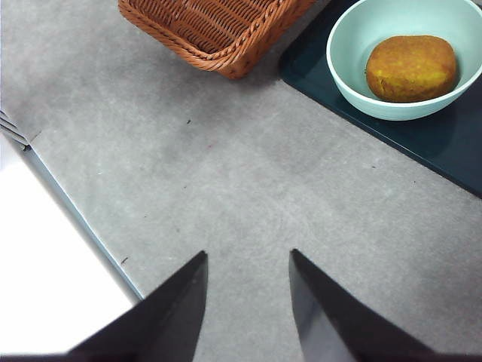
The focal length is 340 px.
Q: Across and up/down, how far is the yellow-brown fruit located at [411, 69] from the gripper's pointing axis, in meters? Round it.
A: To center the yellow-brown fruit located at [411, 69] on the tool axis, the gripper moves 0.13 m to the right and 0.06 m up.
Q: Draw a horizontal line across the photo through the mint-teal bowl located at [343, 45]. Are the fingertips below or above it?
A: In the photo, the fingertips are below the mint-teal bowl located at [343, 45].
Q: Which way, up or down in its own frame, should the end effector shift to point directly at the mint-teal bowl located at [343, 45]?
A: For pointing at the mint-teal bowl located at [343, 45], the required vertical shift in the tool frame is up.
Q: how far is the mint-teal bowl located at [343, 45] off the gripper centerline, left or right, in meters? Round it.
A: For the mint-teal bowl located at [343, 45]: 0.08 m to the right.
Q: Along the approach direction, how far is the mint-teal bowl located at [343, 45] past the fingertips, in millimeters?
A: 217 mm.
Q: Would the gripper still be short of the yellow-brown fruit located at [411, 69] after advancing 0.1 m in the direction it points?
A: yes
